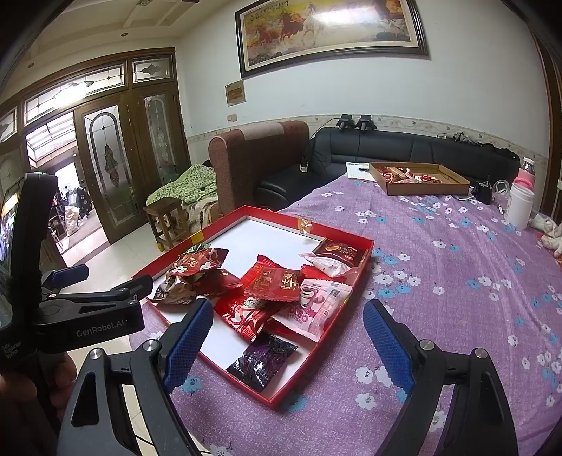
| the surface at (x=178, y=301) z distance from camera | 23.4 cm |
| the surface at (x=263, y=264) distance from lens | 28.2 cm |
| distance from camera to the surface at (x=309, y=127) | 187.2 cm |
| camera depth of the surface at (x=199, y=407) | 14.0 cm |
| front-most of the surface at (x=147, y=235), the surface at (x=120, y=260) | the surface at (x=120, y=260) |
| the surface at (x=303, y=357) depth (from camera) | 18.9 cm |
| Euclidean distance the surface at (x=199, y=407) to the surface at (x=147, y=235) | 269.8 cm |
